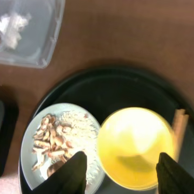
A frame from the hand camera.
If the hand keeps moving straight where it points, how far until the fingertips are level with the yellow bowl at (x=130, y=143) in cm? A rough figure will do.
18 cm
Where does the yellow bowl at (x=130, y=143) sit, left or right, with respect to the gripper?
right
